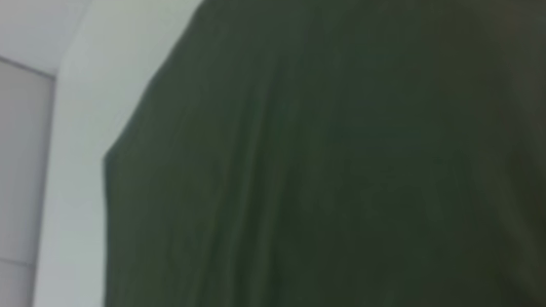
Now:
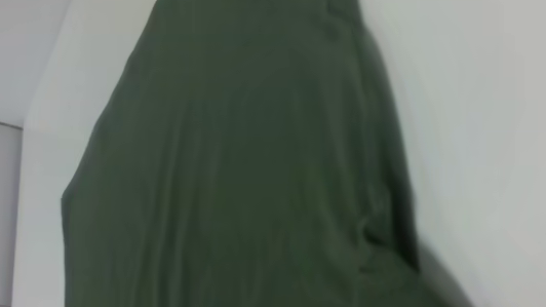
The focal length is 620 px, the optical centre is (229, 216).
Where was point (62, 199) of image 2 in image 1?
[103, 160]
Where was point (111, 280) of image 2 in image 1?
[167, 259]
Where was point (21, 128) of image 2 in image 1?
[54, 78]
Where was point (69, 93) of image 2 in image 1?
[114, 43]
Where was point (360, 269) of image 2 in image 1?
out of view
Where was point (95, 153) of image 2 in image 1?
[149, 113]
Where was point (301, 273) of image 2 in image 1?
[463, 295]
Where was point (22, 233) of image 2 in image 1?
[51, 190]
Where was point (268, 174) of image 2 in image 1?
[408, 161]
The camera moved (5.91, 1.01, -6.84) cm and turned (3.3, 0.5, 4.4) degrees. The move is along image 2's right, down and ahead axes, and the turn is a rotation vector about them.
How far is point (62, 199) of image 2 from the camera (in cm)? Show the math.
In image 1: (103, 160)
Lens distortion: small
Without the rotation = (103, 160) rotated by (-3.3, -0.5, -4.4) degrees = (95, 206)
Shift in x = 95 - 62 = 33 px
Pixels from centre = 95 - 229 = -134 px
Depth = (focal length * move right - pixels from centre * move ahead) / shift = (620 * 5.91 - (-134) * (-6.84)) / 33 = (3664.2 - 916.56) / 33 = 2747.64 / 33 = 83.3 cm
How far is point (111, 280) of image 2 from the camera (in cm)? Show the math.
In image 1: (167, 259)
Lens distortion: small
Without the rotation = (167, 259) rotated by (-3.3, -0.5, -4.4) degrees = (166, 300)
Shift in x = 166 - 111 = 55 px
Pixels from centre = 166 - 229 = -63 px
Depth = (focal length * move right - pixels from centre * move ahead) / shift = (620 * 5.91 - (-63) * (-6.84)) / 55 = (3664.2 - 430.92) / 55 = 3233.28 / 55 = 58.8 cm
